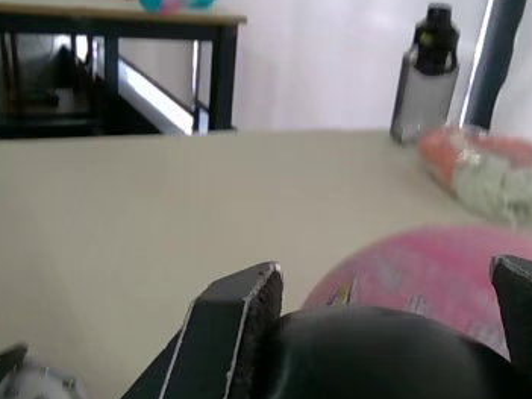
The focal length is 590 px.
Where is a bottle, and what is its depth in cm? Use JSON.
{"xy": [428, 75], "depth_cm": 88.5}
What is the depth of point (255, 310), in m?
0.076
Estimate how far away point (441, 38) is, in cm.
87.1
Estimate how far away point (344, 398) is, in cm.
6.6
